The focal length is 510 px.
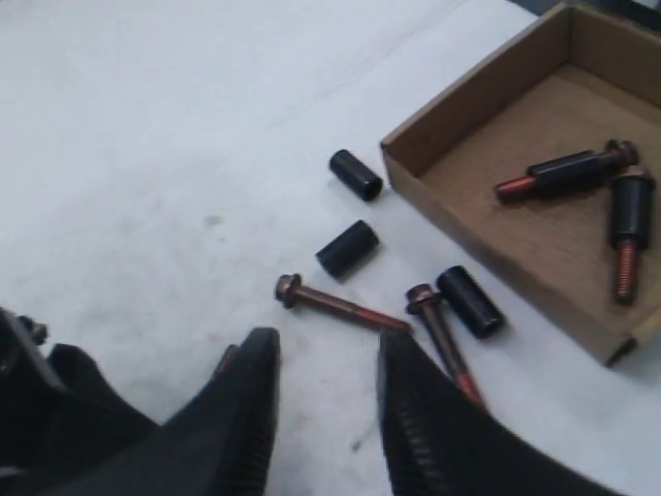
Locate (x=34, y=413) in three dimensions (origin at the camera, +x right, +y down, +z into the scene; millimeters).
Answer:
(-83, 53, 143)

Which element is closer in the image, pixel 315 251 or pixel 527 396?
pixel 527 396

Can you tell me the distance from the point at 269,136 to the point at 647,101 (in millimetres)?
238

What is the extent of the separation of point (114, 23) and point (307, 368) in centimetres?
40.0

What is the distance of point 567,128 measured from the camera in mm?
303

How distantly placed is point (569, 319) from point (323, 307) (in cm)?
11.8

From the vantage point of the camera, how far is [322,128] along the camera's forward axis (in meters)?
0.354

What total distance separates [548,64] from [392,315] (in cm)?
19.3

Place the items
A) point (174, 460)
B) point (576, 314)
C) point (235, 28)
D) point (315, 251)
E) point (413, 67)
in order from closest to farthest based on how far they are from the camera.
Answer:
point (174, 460), point (576, 314), point (315, 251), point (413, 67), point (235, 28)

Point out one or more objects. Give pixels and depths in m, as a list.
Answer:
- cardboard box (516, 233): 0.275 m

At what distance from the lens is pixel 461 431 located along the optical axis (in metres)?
0.076

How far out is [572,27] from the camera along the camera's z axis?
1.043 feet

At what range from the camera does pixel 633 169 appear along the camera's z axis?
259 mm

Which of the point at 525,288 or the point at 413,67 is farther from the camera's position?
the point at 413,67

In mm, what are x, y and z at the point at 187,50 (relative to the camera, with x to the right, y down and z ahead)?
(-123, -152, 439)

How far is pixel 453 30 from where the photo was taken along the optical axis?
0.378 meters

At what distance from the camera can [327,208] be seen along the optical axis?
31.6 centimetres

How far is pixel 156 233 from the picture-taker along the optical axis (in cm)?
33.6
